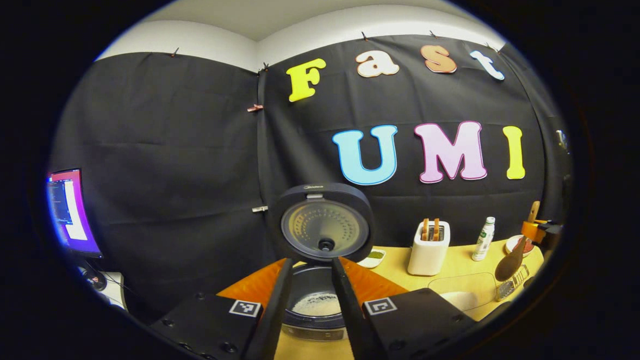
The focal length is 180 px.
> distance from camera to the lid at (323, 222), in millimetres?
401 mm.
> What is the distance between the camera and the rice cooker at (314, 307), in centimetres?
36.8 cm.
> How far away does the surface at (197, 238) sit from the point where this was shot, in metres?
0.656 m.
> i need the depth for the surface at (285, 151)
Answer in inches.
40.5 in.
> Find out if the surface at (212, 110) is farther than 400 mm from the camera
Yes.
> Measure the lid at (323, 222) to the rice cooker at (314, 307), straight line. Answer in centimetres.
29.9 cm.
